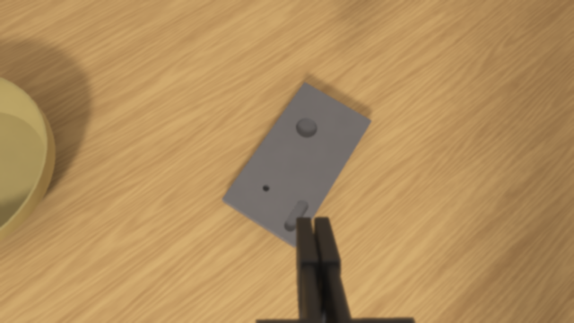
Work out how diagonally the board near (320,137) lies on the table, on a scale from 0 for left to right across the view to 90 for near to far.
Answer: Roughly 58°
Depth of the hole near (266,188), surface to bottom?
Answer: Roughly 6 millimeters
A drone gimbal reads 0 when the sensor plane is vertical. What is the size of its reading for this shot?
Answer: Roughly 72°
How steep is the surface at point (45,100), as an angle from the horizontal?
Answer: Roughly 0°
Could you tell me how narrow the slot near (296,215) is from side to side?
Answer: Roughly 9 millimeters
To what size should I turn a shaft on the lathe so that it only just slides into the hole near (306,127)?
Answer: Roughly 18 millimeters
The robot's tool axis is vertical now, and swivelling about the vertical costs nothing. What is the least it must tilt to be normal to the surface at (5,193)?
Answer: Roughly 0°
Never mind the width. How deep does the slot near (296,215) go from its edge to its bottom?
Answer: Roughly 4 millimeters
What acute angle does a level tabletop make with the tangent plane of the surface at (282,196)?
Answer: Roughly 0°
